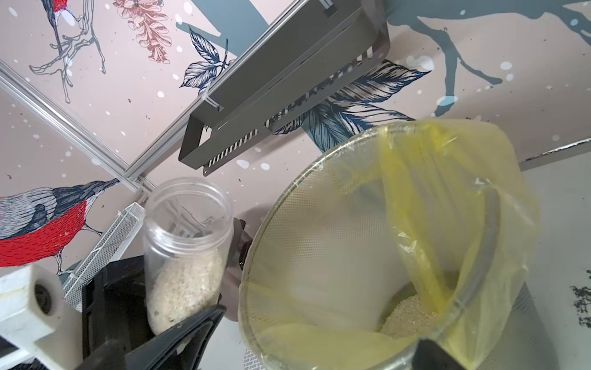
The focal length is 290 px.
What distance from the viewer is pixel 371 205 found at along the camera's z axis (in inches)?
16.43

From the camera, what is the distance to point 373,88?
547mm

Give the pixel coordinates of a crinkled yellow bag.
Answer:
[454,201]

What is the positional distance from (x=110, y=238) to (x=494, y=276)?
855 mm

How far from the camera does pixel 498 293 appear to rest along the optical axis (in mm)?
186

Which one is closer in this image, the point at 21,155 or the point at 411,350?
the point at 411,350

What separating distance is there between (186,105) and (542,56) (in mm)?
645

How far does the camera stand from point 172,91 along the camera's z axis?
65.1 cm

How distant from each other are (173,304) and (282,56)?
1.326 ft

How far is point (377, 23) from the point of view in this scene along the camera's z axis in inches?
13.35

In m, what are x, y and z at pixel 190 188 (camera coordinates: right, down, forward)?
(-0.069, 0.002, 0.184)

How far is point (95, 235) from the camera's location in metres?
0.771

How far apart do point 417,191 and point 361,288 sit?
178 mm

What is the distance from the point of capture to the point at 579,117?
500 millimetres

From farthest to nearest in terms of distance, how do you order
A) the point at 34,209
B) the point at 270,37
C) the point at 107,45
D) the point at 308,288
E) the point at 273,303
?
the point at 34,209 > the point at 107,45 > the point at 270,37 > the point at 308,288 > the point at 273,303

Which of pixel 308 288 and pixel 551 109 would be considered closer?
pixel 308 288

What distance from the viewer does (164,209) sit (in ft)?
0.564

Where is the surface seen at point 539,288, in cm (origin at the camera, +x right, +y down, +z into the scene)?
(31.5, 12.6, 41.1)
